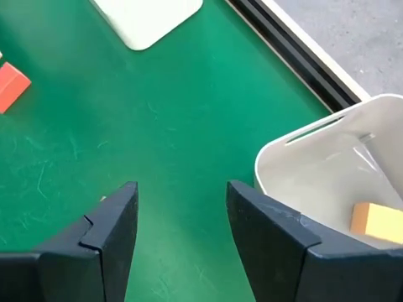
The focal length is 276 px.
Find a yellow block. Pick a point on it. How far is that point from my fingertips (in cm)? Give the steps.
Where the fingertips would meet: at (189, 196), depth ≈ 10.9 cm
Yellow block: at (379, 221), depth ≈ 24.3 cm
Ahead = object depth − fingertip depth = 24.3 − 10.9 = 13.4 cm
Right of the fingertips ≈ 18.3 cm
Down from the fingertips ≈ 4.6 cm
Total distance = √(ahead² + right² + down²) = √(13.4² + 18.3² + 4.6²) = 23.1 cm
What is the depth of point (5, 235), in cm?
34.1
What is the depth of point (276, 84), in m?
0.323
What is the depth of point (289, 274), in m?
0.068
